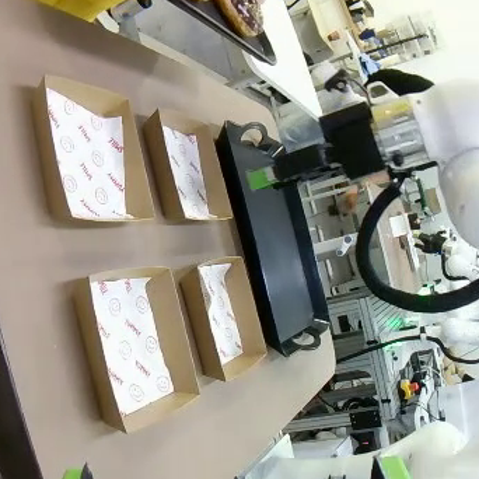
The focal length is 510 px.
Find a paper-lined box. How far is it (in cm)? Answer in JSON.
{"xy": [210, 301], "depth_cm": 64.5}
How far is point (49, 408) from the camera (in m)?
0.392
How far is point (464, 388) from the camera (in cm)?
244.6
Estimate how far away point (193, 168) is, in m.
0.687
